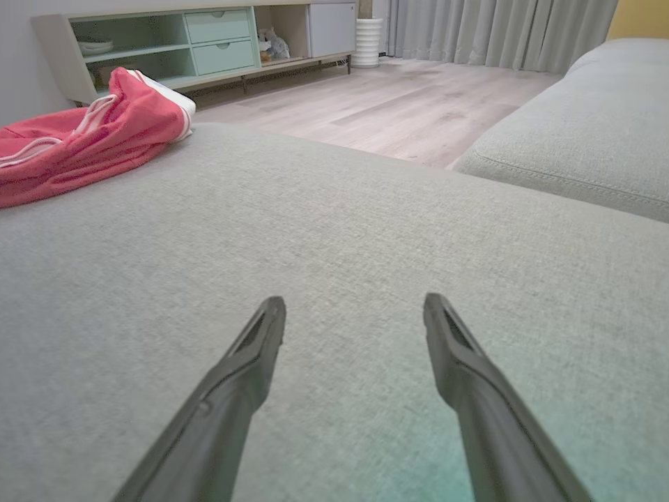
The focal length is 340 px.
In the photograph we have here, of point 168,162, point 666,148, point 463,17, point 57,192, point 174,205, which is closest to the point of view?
point 174,205

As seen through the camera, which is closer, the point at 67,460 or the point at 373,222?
the point at 67,460

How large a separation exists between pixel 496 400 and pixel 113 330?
181mm

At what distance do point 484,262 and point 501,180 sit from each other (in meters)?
0.319

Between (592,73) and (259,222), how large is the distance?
1.020 m

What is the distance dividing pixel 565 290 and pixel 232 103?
92.49 inches

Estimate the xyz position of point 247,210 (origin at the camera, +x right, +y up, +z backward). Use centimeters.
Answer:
(-6.5, 3.0, -26.2)

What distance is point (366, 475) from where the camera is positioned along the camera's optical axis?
109 mm

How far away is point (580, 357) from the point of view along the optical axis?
0.454 ft

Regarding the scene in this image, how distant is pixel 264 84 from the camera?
2.668 metres

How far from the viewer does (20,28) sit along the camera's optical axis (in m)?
1.643

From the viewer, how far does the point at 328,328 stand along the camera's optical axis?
162mm

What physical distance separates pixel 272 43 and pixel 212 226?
8.752 ft

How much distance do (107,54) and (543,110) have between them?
191.6 centimetres

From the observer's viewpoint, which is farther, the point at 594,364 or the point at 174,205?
the point at 174,205

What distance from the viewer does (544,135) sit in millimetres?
482

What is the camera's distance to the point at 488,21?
303.2 cm

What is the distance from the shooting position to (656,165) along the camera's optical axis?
1.295 ft

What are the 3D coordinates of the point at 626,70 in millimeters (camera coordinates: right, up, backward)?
(751, 466, -860)

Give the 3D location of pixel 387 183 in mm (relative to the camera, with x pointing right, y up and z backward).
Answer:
(46, 58, -302)

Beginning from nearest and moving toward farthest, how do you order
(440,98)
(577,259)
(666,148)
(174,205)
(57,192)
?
(577,259) → (174,205) → (57,192) → (666,148) → (440,98)

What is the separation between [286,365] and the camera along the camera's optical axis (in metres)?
0.147

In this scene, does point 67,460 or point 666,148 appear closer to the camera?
point 67,460
